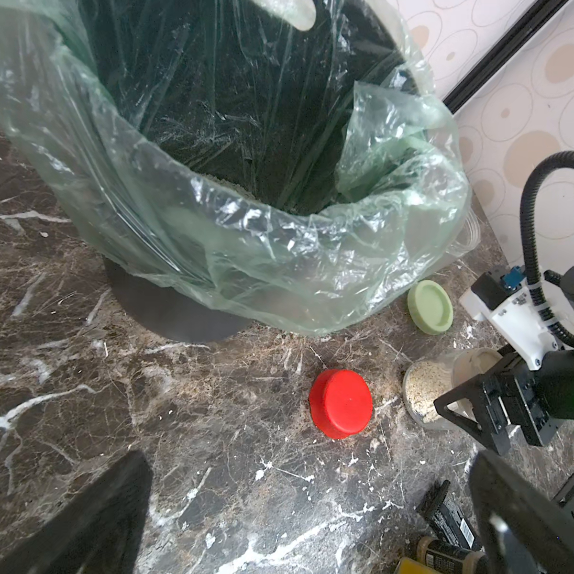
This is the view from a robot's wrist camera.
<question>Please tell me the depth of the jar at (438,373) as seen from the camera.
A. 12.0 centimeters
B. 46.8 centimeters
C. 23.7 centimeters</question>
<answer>B</answer>
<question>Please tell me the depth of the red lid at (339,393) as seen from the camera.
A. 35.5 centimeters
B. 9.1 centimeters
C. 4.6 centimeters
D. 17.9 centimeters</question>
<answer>A</answer>
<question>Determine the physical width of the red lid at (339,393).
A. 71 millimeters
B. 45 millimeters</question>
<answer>A</answer>
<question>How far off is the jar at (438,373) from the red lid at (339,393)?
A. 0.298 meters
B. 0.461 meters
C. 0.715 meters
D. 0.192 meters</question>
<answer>D</answer>
